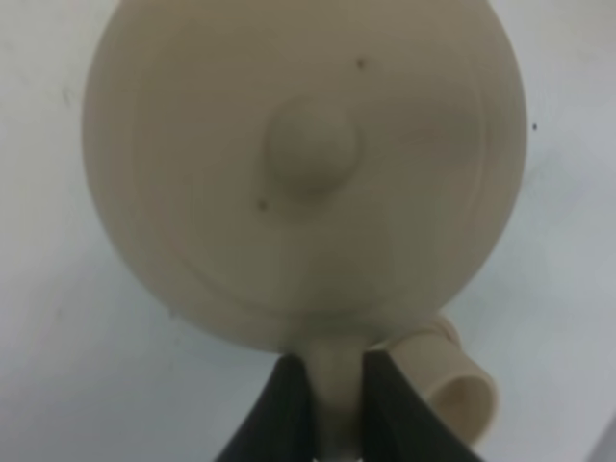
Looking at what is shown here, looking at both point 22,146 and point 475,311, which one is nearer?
point 22,146

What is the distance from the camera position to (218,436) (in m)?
0.280

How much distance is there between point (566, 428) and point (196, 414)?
267 millimetres

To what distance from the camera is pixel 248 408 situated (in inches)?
11.11

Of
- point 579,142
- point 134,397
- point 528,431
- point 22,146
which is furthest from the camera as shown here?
point 528,431

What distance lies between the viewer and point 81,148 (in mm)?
209

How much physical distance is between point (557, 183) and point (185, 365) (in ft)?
0.710

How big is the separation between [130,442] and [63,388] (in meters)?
0.043

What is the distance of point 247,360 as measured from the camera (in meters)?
0.272

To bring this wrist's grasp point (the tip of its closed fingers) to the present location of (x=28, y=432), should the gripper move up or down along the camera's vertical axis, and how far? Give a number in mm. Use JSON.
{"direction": "down", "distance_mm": 50}

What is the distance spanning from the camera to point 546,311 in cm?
35.0

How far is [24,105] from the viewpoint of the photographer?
197 mm

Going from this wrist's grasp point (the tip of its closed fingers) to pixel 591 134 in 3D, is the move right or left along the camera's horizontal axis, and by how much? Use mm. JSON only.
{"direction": "right", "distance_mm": 149}

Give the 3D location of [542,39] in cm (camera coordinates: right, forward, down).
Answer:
(11.3, 27.9, -9.3)

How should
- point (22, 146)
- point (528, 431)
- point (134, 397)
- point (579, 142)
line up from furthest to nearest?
1. point (528, 431)
2. point (579, 142)
3. point (134, 397)
4. point (22, 146)

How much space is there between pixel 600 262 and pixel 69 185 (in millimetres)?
302

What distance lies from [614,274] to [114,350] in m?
0.299

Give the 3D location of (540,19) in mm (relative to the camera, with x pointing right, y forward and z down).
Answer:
(110, 274, -101)

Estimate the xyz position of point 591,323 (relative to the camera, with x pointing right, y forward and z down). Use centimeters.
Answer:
(18.1, 37.2, 5.7)

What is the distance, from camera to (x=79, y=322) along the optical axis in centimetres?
23.1

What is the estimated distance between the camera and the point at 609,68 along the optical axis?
0.304 meters

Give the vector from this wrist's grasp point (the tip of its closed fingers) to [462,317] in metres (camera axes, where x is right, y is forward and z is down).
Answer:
(0.081, 0.200, 0.015)

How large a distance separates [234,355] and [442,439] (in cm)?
19.3

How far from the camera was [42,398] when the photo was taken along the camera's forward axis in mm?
236

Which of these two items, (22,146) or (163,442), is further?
(163,442)

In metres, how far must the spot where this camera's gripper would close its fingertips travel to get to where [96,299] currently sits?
0.142
